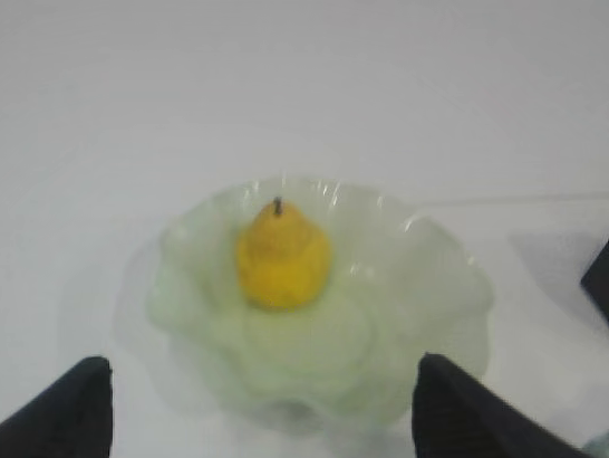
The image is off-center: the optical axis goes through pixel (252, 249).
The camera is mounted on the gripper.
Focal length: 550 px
- Using camera axes x right, y down, z forward, what displacement in inches would take the gripper's fingertips to the yellow pear?
= [0.6, -1.1, 9.4]
